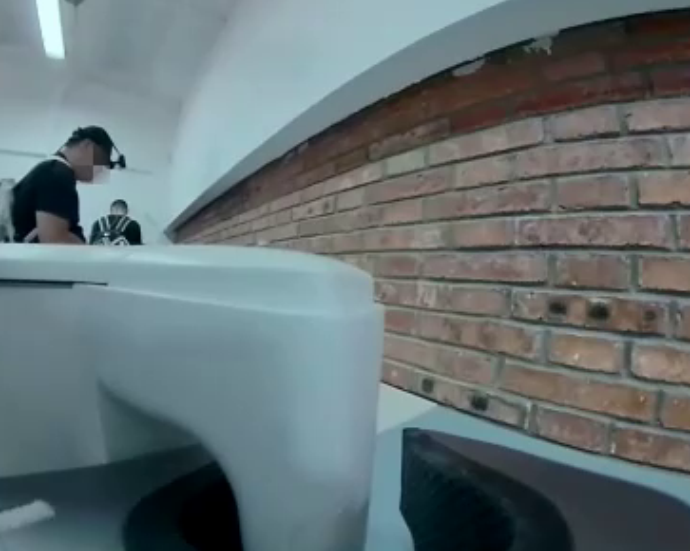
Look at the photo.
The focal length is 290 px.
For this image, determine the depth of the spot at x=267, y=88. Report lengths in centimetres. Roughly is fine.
93 centimetres
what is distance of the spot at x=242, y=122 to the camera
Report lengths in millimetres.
1097 millimetres
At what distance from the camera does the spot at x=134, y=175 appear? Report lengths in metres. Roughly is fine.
2.80 metres
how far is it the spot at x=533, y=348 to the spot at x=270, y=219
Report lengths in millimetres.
1002 millimetres
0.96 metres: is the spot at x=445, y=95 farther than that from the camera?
no
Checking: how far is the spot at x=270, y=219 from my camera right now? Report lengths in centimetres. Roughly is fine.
112 centimetres
